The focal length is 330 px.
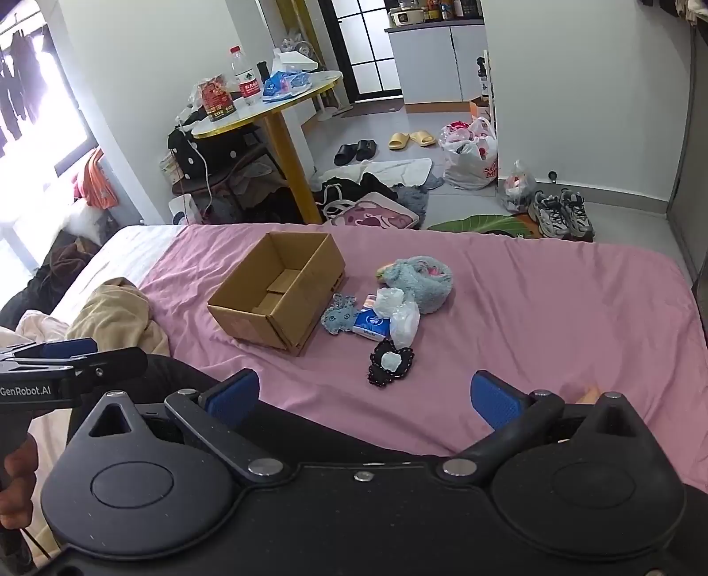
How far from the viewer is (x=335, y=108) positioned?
2860 mm

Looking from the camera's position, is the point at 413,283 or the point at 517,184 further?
the point at 517,184

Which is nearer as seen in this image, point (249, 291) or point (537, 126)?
point (249, 291)

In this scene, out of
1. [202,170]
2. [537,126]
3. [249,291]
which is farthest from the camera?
[202,170]

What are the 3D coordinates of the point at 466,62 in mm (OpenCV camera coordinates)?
(737, -1680, 1881)

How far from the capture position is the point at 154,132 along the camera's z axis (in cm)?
128.7

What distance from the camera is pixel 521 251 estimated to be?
0.527m

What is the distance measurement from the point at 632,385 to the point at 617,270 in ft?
0.685

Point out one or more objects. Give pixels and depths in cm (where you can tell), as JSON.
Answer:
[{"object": "beige blanket", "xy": [115, 315], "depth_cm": 51.7}, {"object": "open cardboard box", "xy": [279, 293]}, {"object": "pink bedsheet", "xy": [553, 319], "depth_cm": 42.1}, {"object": "gold-legged round table", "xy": [275, 107], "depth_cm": 77.0}, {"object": "fluffy blue-grey plush", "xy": [421, 279], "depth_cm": 46.7}, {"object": "grey knitted toy", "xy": [339, 317], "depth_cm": 50.9}]

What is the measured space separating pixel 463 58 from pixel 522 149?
4.133 feet

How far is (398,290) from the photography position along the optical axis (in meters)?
0.474

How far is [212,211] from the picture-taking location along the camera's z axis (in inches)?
56.74

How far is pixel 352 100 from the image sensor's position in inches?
115.14

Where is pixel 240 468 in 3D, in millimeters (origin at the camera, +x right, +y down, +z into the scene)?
(-24, 34, 54)

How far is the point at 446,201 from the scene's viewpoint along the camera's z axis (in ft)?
4.730

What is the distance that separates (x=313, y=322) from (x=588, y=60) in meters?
1.337

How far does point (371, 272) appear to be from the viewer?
1.934 ft

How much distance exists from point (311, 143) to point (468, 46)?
1434 mm
